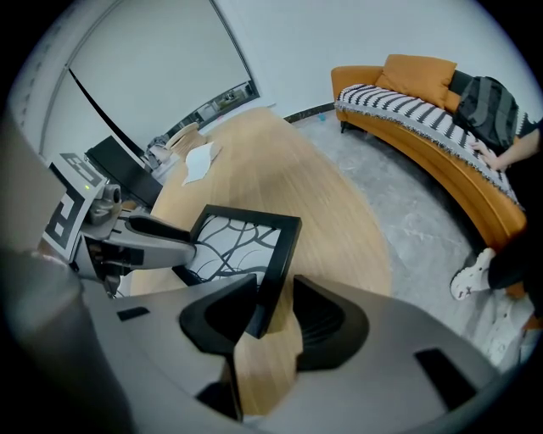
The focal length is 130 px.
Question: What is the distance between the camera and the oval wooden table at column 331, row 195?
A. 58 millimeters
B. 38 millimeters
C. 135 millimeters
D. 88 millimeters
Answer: C

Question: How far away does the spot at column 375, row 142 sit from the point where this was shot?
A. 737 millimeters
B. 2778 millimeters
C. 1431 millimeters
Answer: A

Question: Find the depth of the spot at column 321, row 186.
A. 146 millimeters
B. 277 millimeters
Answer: A

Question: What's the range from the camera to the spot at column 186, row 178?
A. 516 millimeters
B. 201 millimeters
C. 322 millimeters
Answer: C

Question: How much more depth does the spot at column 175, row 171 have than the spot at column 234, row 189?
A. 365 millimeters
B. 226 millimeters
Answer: B

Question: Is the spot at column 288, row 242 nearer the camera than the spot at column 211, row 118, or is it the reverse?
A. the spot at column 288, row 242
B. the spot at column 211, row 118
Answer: A

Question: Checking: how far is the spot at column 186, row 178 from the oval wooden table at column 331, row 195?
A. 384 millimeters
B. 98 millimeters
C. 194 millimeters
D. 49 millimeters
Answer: A

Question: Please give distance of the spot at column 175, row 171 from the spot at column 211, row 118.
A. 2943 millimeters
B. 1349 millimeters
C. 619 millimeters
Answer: B

